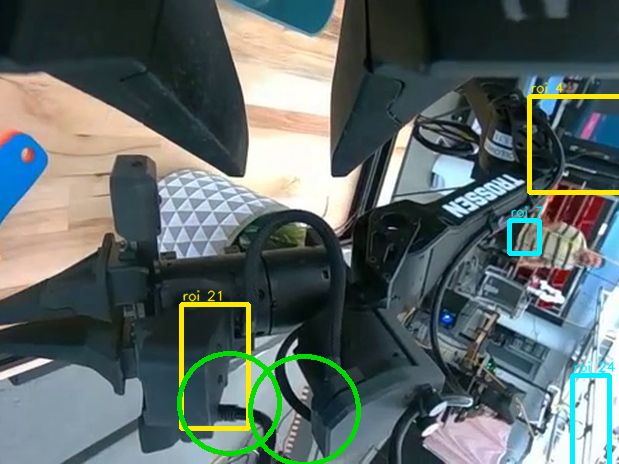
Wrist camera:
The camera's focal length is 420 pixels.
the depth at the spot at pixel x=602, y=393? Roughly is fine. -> 4.61 meters
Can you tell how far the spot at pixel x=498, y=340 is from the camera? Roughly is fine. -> 5.18 meters
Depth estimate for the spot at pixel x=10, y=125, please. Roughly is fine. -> 0.32 meters
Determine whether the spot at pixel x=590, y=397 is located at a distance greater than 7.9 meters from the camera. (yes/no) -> No
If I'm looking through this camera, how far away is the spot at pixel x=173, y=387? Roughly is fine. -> 0.20 meters
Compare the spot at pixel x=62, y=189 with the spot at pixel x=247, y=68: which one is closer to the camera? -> The spot at pixel x=62, y=189
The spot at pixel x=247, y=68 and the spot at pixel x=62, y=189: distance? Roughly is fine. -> 0.23 meters
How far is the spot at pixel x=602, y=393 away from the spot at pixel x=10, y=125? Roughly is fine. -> 5.91 meters
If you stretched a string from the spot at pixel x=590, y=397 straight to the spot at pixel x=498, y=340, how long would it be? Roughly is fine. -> 1.14 meters
